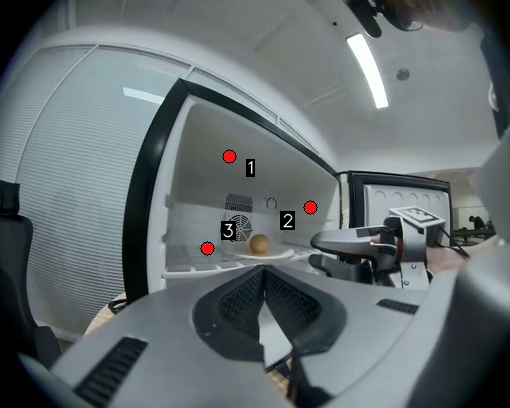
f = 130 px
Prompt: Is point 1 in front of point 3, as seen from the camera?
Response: Yes.

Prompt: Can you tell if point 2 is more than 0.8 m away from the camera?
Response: No.

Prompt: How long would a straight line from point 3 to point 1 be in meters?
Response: 0.204 m.

